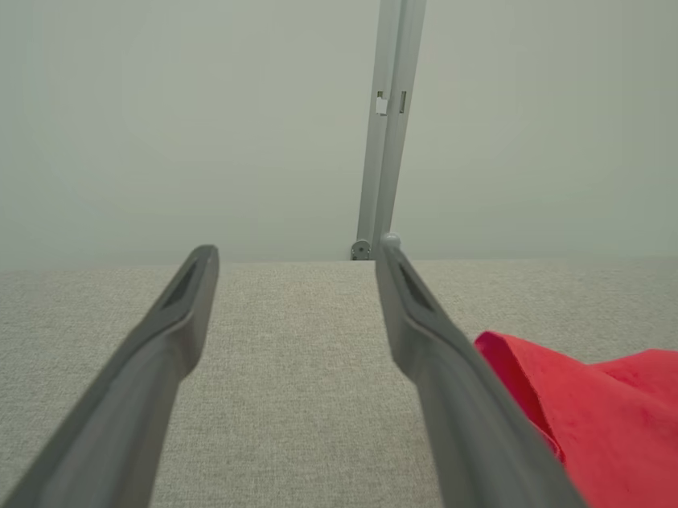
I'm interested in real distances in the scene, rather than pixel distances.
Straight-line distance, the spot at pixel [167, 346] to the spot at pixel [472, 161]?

About 72.4 cm.

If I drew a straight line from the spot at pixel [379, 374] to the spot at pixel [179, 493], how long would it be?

About 13.9 cm.

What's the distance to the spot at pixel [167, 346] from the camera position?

About 7.3 cm.

